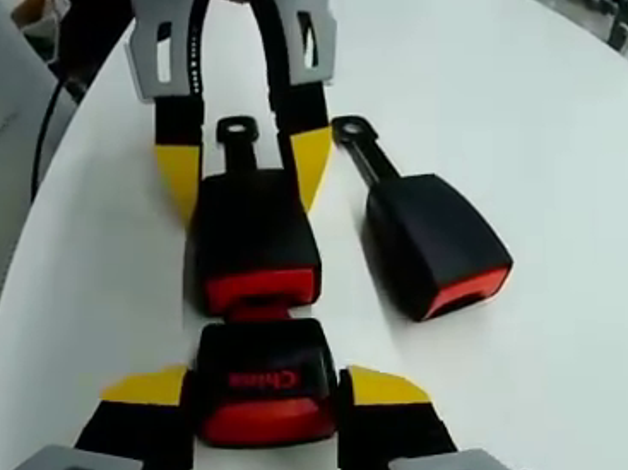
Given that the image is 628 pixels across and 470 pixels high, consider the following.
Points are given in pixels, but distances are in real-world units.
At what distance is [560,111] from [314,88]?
13.21 inches

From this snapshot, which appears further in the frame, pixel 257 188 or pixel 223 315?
pixel 257 188

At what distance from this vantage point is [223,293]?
0.447ft

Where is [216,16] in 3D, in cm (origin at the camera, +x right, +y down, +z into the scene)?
(-12.5, -29.9, 41.9)

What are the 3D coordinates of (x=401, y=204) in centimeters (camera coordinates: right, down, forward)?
(4.3, -1.4, 17.3)

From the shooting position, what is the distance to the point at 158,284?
0.162 meters

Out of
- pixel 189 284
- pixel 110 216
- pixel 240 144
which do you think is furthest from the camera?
pixel 240 144

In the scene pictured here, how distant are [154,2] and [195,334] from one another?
0.146 metres

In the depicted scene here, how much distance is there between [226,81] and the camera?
11.50 inches

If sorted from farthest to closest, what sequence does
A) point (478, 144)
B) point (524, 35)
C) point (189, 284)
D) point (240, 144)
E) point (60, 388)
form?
point (524, 35) → point (478, 144) → point (240, 144) → point (189, 284) → point (60, 388)

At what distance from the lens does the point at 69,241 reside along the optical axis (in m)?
0.170

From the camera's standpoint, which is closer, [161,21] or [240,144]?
[161,21]

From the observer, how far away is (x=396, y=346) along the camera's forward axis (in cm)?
15.5

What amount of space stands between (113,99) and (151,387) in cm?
27.5

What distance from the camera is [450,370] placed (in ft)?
0.489

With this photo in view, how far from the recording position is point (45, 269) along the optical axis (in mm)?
157

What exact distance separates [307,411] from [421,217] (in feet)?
0.328

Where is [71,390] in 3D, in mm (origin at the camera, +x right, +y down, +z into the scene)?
(-101, 72, 122)

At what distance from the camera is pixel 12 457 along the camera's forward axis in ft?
0.307

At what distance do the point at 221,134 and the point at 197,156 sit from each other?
0.083 m

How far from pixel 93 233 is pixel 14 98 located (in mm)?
153

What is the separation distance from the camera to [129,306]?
0.153 metres

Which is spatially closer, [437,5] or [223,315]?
[223,315]
